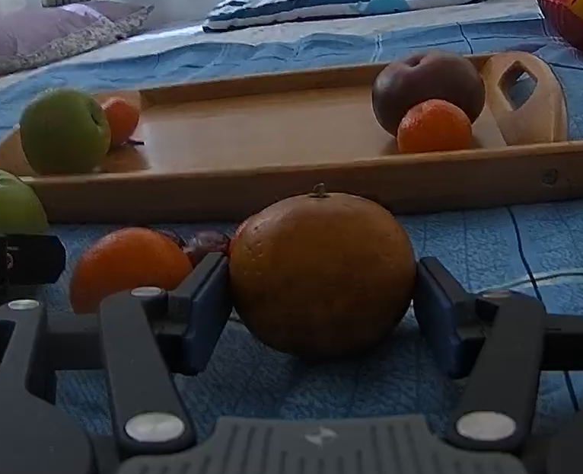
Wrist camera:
camera to the spot at pixel (396, 227) distance pls
Answer:
13cm
Checking: how far is the spot at pixel (422, 107) from my camera right now?
Answer:
27cm
depth from camera for the spot at pixel (457, 59)
Answer:
30cm
Which has the larger distance to the camera, the spot at pixel (114, 30) or the spot at pixel (272, 377)?
Answer:
the spot at pixel (114, 30)
In terms of distance to the camera, which is greater: the spot at pixel (291, 342) or the spot at pixel (45, 345)?
Answer:
the spot at pixel (291, 342)
